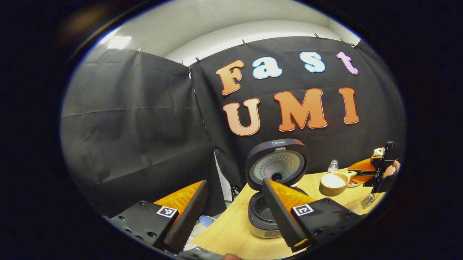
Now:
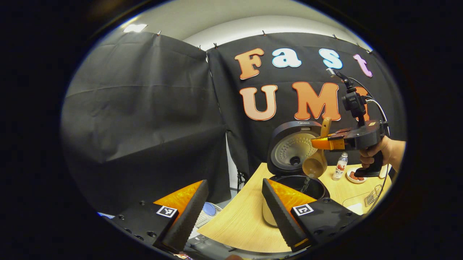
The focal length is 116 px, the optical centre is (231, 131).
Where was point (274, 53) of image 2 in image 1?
[254, 64]
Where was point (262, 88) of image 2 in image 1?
[245, 102]
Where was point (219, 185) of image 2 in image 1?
[213, 199]
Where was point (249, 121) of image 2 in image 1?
[235, 136]
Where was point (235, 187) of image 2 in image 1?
[229, 200]
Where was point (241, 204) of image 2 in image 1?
[231, 217]
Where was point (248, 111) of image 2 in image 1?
[233, 127]
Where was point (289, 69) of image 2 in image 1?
[270, 79]
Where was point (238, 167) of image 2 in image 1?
[230, 181]
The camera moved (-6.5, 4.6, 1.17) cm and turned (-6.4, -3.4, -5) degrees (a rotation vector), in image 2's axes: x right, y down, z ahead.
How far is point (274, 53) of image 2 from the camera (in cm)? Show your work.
In image 1: (254, 64)
Lens distortion: too large to triangulate
Depth by eye ~ 72.1 cm
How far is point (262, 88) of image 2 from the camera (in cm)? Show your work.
In image 1: (245, 102)
Lens distortion: too large to triangulate
Depth by eye ~ 86.8 cm
